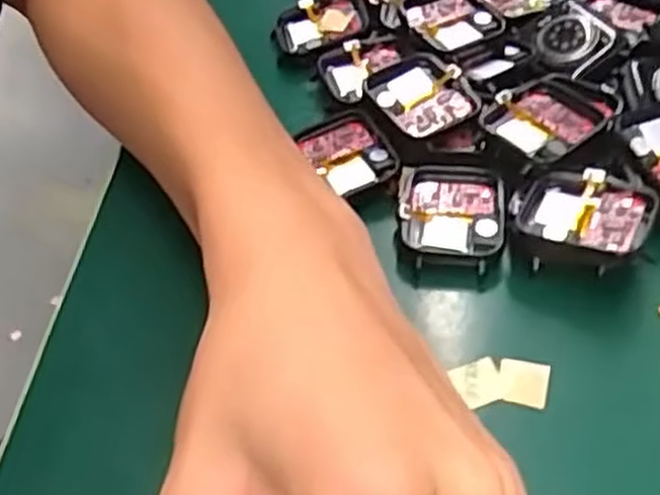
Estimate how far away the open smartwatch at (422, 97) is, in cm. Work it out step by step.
Endpoints: (376, 108), (460, 68)
True span ~ 3.8 cm
Span in the image = sqrt((460 - 376)**2 + (108 - 68)**2) = 93 px
Focal length ~ 790 px
Depth = focal length * true span / span in the image = 790 * 3.8 / 93 = 32.3 cm
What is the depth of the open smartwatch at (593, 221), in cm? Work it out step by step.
Endpoints: (509, 220), (655, 220)
True span ~ 5.1 cm
Span in the image = 655 - 509 = 146 px
Depth = focal length * true span / span in the image = 790 * 5.1 / 146 = 27.6 cm
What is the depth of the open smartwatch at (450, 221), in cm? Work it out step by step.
Endpoints: (479, 168), (479, 276)
True span ~ 4.0 cm
Span in the image = 276 - 168 = 108 px
Depth = focal length * true span / span in the image = 790 * 4.0 / 108 = 29.3 cm
